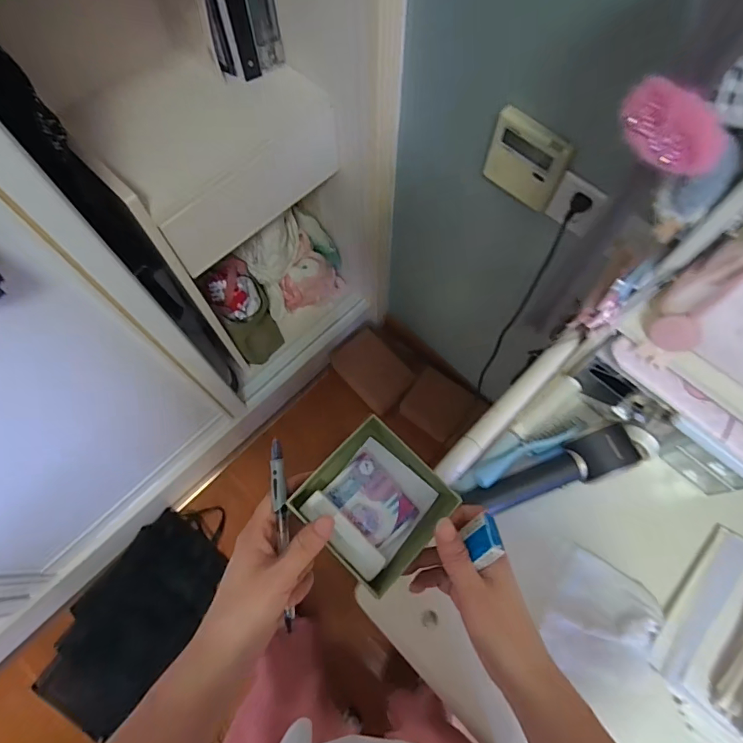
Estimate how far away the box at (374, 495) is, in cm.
36.7
